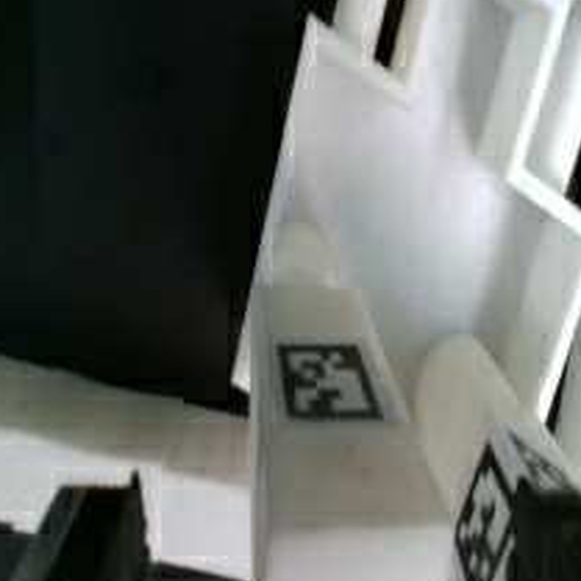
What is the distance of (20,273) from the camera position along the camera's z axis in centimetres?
17.4

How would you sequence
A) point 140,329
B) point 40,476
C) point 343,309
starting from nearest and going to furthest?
point 343,309 → point 40,476 → point 140,329

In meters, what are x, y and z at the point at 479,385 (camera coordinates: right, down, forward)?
(0.063, 0.018, 0.145)

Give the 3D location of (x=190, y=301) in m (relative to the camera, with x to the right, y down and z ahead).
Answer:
(-0.040, 0.002, 0.175)

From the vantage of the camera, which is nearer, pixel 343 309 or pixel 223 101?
pixel 343 309

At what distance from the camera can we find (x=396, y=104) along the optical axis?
0.525ft

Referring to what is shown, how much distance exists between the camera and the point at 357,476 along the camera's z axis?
0.265 feet

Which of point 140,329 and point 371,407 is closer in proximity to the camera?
point 371,407

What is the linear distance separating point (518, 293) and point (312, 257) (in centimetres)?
8.6

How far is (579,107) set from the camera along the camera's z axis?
144 millimetres

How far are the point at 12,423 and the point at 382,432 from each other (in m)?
0.133

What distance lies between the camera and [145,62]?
0.160m

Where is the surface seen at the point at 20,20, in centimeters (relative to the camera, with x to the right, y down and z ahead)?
(-9.6, -5.4, 15.8)

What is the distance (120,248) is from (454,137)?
5.08 inches

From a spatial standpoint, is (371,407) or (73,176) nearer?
(371,407)

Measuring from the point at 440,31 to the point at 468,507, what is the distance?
9.2cm

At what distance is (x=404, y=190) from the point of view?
0.165 m

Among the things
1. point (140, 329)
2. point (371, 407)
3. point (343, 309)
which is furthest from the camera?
point (140, 329)

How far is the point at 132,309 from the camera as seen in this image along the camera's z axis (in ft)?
0.578

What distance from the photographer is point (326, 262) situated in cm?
15.1

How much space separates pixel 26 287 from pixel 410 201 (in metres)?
0.150

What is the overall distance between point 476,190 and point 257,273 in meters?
0.085

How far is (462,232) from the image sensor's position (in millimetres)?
168
